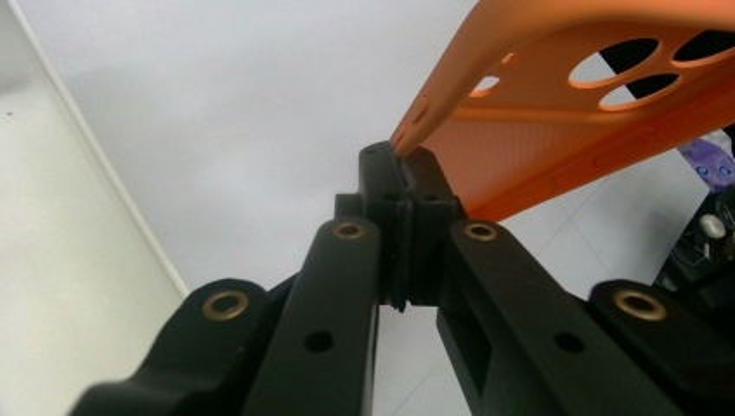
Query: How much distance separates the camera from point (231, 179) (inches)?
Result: about 9.8 in
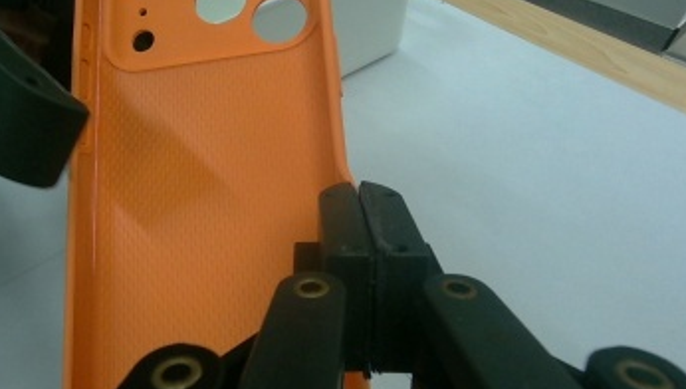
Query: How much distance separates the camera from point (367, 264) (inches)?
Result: about 2.7 in
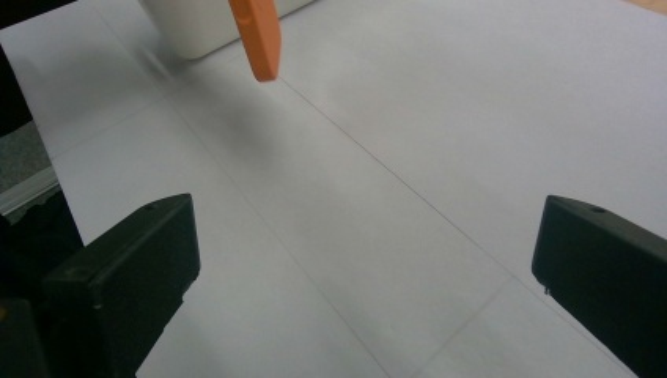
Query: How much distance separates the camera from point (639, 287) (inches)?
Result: about 2.6 in
